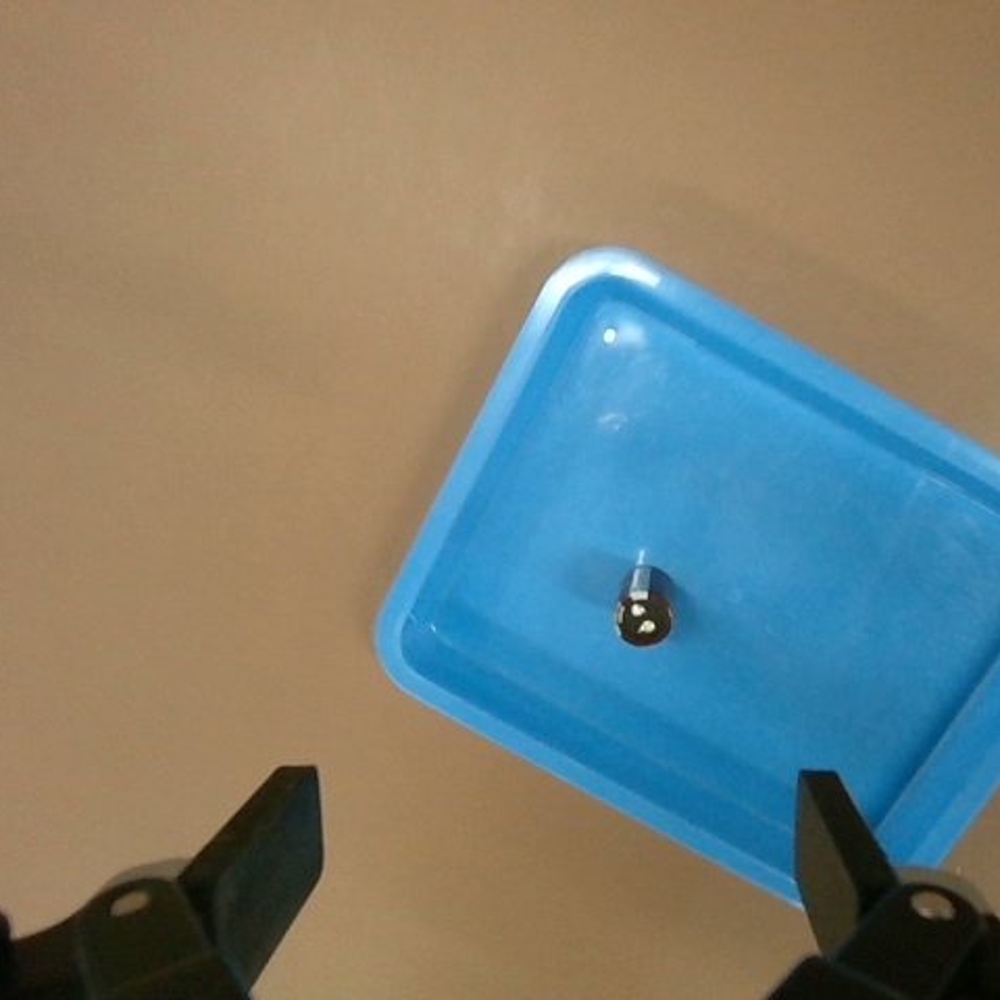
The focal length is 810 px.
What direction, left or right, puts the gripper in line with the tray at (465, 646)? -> That's left.
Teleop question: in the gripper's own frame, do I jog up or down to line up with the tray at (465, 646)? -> Move down.
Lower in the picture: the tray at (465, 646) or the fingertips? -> The fingertips are lower in the picture.
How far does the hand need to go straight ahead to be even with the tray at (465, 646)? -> Roughly 30.0 centimetres ahead of the tips.
